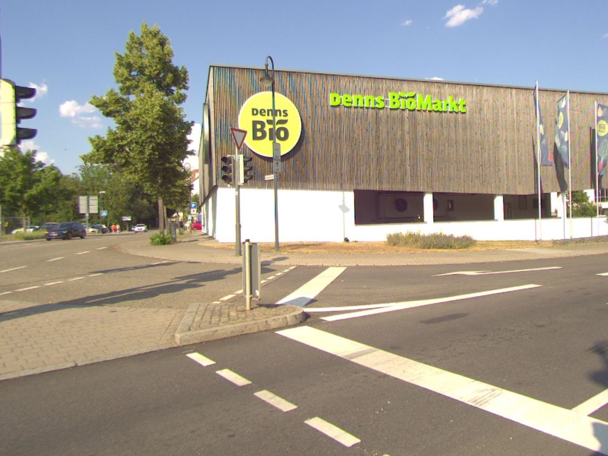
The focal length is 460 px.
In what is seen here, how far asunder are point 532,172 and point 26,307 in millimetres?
25744

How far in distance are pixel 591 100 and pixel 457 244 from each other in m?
16.0

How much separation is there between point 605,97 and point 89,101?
2876 centimetres

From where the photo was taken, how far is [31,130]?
717 centimetres

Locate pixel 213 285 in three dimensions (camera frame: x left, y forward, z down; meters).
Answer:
(1.83, 9.74, 1.13)

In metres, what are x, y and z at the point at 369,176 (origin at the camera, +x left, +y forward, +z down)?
(-3.38, 23.61, -2.55)

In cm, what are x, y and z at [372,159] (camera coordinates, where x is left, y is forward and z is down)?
(-354, 2363, -342)

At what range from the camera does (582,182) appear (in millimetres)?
26829

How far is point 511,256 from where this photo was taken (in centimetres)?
1513

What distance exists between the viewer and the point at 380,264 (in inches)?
532

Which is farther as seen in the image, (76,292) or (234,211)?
(234,211)

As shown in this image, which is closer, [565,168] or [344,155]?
[344,155]

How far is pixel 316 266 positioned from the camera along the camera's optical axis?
42.8 ft

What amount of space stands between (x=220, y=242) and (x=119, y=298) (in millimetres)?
13147

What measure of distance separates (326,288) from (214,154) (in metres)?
14.0

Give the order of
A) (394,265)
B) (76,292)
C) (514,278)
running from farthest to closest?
(394,265)
(514,278)
(76,292)

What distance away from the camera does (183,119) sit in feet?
75.9

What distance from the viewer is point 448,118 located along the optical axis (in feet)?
80.8

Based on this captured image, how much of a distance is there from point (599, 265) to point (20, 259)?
59.9 feet

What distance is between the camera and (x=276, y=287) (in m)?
9.33

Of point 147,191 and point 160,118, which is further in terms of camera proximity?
point 147,191

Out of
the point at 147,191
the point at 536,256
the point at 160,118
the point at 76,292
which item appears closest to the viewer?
the point at 76,292

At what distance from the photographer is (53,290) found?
9351mm
